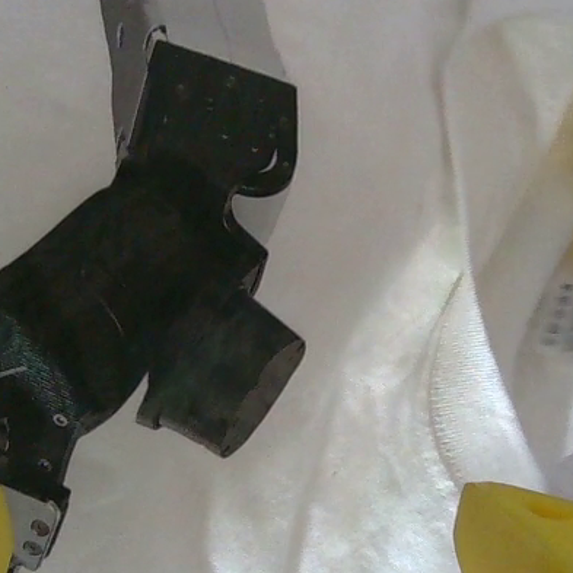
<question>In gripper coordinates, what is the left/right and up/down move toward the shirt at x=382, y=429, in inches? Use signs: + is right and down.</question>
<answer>[2.1, 2.2]</answer>
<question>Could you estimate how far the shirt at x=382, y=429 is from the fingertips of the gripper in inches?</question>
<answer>4.6</answer>
